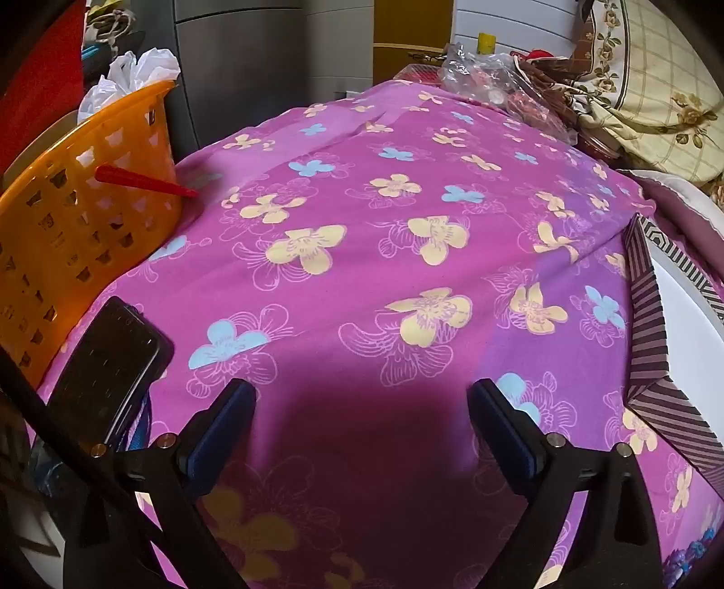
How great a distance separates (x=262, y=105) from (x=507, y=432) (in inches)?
46.24

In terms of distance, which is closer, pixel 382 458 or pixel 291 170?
pixel 382 458

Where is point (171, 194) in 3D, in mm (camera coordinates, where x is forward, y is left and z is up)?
(168, 149, 86)

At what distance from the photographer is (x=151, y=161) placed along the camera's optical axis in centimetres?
13.2

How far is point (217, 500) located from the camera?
0.270ft

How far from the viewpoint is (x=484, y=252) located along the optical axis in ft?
0.511

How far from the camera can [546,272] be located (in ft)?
0.493

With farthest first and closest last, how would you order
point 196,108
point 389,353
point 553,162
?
1. point 196,108
2. point 553,162
3. point 389,353

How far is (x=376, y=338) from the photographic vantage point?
127 mm

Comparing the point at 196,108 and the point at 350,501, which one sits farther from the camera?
the point at 196,108

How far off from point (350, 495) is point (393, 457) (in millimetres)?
24

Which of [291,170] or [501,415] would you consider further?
[291,170]

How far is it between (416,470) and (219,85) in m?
1.056

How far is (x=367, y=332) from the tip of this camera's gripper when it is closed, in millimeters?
22

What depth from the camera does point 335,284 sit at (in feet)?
0.473

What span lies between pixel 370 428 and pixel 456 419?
0.037 meters

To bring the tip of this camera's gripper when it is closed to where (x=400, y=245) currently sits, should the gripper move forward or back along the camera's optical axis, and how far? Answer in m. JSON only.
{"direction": "forward", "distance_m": 0.027}

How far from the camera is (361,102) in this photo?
391 millimetres

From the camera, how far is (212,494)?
8.4cm

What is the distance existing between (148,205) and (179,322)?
9.7 cm

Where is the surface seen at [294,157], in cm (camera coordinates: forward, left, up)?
(25.6, 7.1, 15.3)

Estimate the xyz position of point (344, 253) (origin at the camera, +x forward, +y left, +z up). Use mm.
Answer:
(154, 10, 29)

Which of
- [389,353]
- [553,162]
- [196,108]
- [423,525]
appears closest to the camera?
[423,525]

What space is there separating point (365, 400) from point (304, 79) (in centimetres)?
128.8

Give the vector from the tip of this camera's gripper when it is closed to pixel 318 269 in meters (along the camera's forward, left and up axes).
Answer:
(0.019, 0.024, 0.054)

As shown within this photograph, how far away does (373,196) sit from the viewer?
0.206m

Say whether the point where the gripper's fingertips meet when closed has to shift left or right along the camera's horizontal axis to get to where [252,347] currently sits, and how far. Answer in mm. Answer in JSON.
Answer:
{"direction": "left", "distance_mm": 52}
